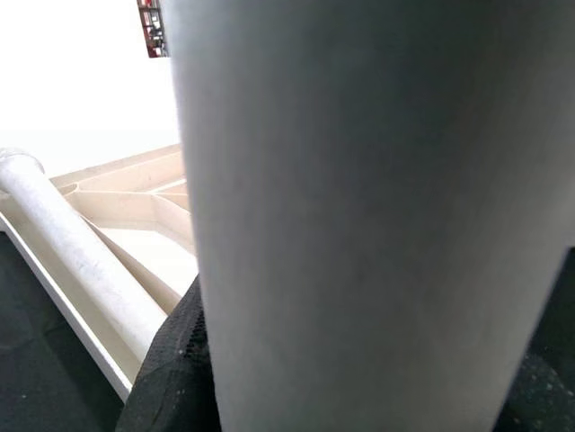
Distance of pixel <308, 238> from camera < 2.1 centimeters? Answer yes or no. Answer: no
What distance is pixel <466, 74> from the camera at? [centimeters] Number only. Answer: 3.7
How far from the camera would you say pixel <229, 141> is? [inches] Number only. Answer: 1.7
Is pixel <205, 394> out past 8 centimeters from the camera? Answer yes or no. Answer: no
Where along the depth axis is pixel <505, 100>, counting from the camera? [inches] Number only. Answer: 1.5
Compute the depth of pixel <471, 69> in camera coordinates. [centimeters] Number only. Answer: 3.6
